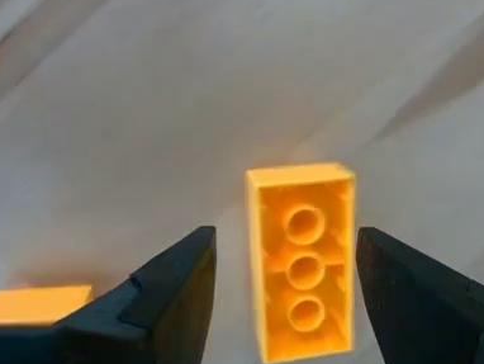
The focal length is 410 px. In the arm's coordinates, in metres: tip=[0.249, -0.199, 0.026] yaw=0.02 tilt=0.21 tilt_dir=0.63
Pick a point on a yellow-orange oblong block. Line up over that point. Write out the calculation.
Yellow-orange oblong block: at (300, 263)
Going straight down, the gripper lands at: (277, 222)
Error right in the image ≈ 0.008 m
Error up in the image ≈ -0.013 m
Image right, in the arm's axes = (cos(yaw), sin(yaw)) = (cos(0.02), sin(0.02)) = (1.000, 0.020)
Image up, in the arm's axes = (-sin(yaw), cos(yaw)) = (-0.020, 1.000)
Move = error right × image right + error up × image up = 0.008 × (1.000, 0.020) + (-0.013) × (-0.020, 1.000) = (0.008, -0.013) m
New position = tip + move = (0.249, -0.199) + (0.008, -0.013) = (0.257, -0.212) m
Distance to move = √(0.008² + (-0.013)²) = 0.015 m
Lined up before the move (within 0.02 m)? 0.015 < 0.02, so yes
